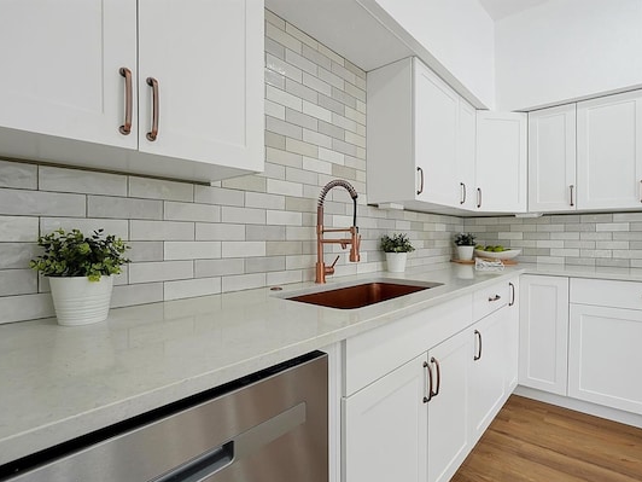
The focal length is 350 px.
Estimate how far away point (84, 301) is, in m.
0.871
